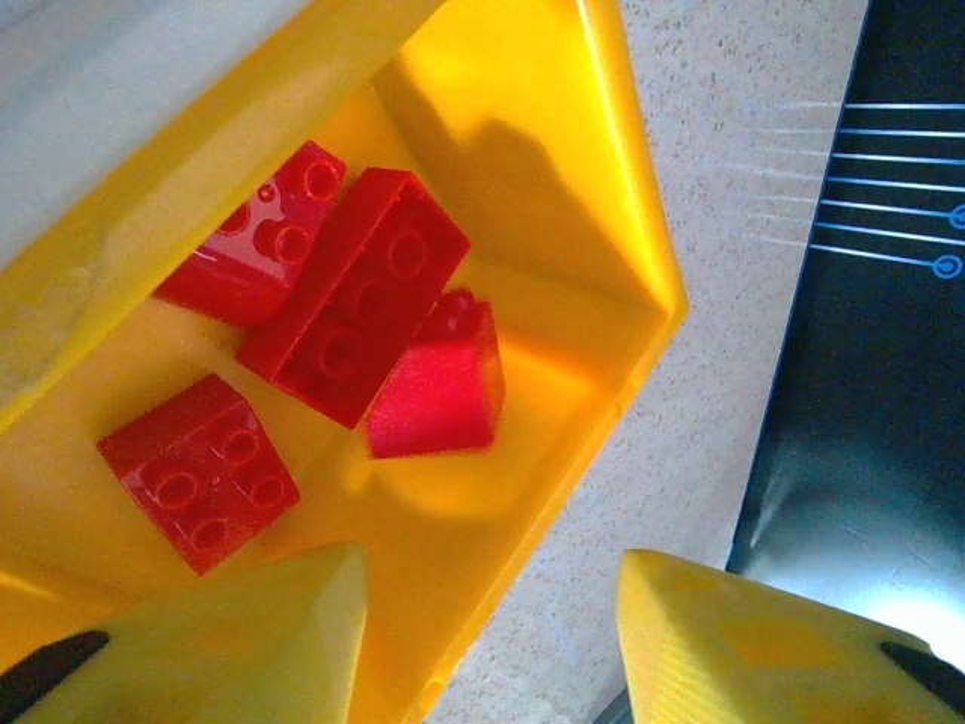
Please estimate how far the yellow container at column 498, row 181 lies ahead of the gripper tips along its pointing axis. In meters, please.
I'd say 0.098 m.
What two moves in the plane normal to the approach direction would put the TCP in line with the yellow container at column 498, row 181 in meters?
Move 0.001 m to the right and 0.044 m up.
